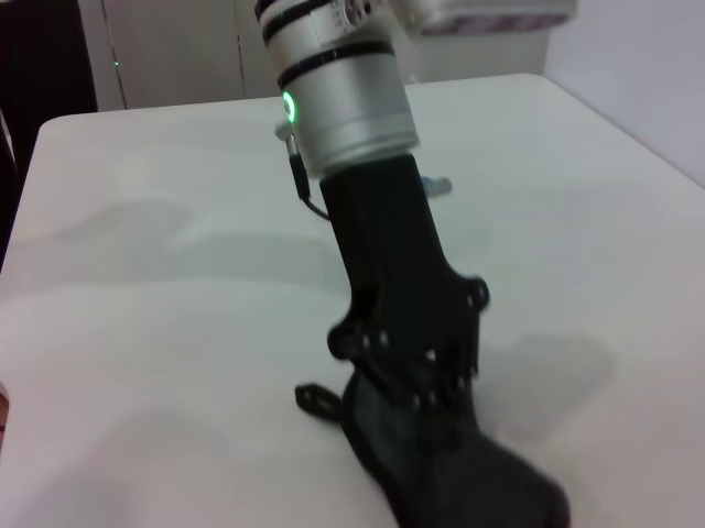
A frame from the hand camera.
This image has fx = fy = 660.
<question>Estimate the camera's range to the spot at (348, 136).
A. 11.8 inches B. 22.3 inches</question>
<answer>A</answer>
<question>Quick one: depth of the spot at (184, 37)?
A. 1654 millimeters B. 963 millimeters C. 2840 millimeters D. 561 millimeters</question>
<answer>A</answer>
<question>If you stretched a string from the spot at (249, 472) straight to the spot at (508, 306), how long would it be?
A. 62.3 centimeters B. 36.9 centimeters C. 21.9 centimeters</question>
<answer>C</answer>
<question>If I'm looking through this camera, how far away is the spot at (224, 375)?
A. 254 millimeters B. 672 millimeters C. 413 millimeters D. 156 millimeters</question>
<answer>C</answer>
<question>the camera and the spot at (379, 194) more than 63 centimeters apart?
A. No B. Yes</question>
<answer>A</answer>
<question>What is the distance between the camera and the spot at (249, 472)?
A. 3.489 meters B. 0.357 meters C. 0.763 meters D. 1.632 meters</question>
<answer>B</answer>
